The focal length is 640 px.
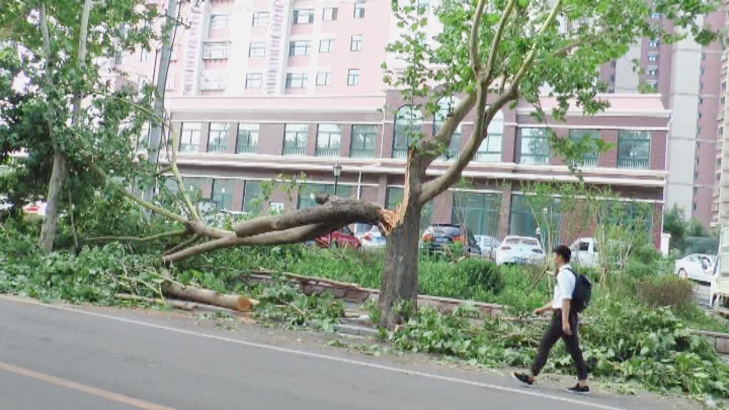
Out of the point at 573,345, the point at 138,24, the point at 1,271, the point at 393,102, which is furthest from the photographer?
the point at 393,102

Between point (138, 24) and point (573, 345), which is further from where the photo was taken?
point (138, 24)

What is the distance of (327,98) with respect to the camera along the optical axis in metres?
43.8

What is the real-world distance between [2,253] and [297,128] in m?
30.4

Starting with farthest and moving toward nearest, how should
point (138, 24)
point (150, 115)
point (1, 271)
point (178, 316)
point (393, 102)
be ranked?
point (393, 102) → point (138, 24) → point (150, 115) → point (1, 271) → point (178, 316)

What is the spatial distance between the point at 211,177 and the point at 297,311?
3680cm

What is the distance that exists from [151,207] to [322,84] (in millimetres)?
37129

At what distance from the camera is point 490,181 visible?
38438 mm

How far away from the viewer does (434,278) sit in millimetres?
15828

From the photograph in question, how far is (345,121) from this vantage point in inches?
1688

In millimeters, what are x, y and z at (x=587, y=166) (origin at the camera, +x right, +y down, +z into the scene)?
(12800, -2237, 37062)

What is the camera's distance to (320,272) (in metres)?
16.4

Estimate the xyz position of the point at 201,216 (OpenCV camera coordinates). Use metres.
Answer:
(-4.04, 0.28, 15.95)

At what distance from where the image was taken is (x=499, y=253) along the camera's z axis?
27531mm

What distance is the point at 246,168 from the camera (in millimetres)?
45562

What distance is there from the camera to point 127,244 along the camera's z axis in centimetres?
1540

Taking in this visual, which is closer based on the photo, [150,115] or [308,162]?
[150,115]

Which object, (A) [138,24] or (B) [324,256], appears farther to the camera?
(A) [138,24]

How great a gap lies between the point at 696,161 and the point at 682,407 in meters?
81.4

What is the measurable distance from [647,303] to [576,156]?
5.09 m

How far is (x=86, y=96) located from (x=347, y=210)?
8.52 metres

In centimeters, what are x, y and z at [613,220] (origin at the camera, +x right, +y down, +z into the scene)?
(706, 44, 1831)

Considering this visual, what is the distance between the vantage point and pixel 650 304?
14.1 m
